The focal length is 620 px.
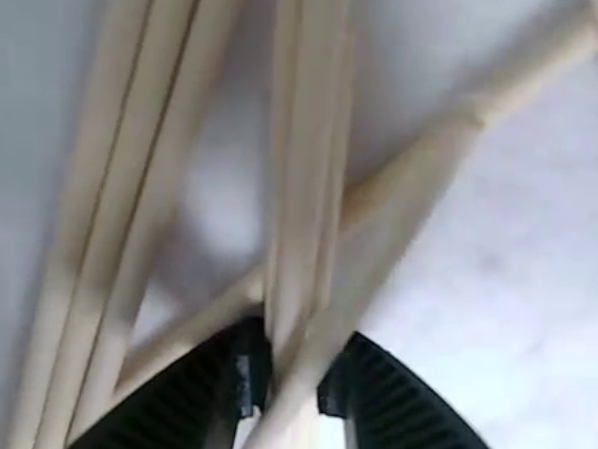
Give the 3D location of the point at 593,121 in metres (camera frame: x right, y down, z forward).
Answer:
(0.044, -0.015, 0.093)

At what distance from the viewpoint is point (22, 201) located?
107 mm

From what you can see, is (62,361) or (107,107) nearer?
(107,107)

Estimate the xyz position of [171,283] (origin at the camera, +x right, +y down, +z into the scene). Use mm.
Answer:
(-24, 11, 117)

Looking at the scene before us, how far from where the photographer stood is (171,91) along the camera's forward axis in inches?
3.75

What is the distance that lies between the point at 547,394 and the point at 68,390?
9.8cm

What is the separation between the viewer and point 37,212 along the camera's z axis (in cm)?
10.8

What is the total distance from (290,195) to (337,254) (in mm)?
14

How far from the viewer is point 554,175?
9.8 centimetres

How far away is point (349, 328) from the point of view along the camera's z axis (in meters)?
0.114

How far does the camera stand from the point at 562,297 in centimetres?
11.1

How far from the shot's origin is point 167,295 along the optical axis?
0.119 meters

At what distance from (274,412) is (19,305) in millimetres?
53

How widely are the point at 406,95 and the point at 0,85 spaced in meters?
0.061

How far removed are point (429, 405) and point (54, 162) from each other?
7.4cm

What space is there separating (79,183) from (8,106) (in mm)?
15

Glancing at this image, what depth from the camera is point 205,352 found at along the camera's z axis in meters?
0.115

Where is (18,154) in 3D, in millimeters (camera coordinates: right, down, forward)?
(-45, -11, 102)

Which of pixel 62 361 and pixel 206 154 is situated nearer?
pixel 206 154

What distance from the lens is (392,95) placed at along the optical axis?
9.3cm
